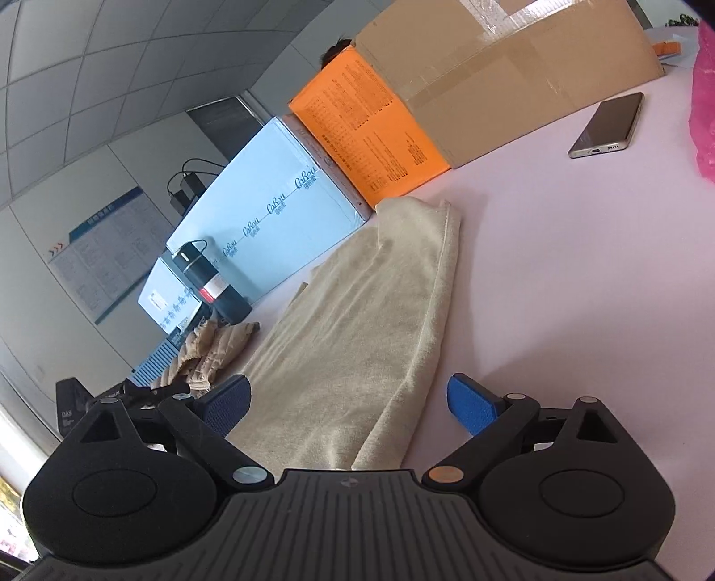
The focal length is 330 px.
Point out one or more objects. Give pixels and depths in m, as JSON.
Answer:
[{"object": "dark flask", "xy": [210, 282], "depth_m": 0.722}, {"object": "phone", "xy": [607, 128], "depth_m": 0.231}]

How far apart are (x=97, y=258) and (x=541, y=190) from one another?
2919mm

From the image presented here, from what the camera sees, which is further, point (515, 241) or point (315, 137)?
point (315, 137)

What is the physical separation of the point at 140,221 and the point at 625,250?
10.440ft

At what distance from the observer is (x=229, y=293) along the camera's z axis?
74.1cm

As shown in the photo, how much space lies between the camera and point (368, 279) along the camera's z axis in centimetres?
36.0

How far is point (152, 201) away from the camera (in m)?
2.658

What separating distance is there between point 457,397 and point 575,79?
47.7 cm

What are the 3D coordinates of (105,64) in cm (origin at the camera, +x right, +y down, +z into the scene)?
(-172.4, -167.1, 146.0)

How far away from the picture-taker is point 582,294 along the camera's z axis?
0.475 feet

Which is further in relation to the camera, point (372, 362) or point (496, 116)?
point (496, 116)

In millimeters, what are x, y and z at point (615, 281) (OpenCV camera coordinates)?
(139, -9, 131)

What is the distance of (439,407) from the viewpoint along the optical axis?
16.1 cm

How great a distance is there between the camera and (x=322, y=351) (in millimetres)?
301

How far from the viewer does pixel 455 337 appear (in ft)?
0.650

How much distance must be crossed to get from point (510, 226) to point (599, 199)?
3.30 inches

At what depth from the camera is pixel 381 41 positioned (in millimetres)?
406

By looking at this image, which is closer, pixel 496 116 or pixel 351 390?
pixel 351 390
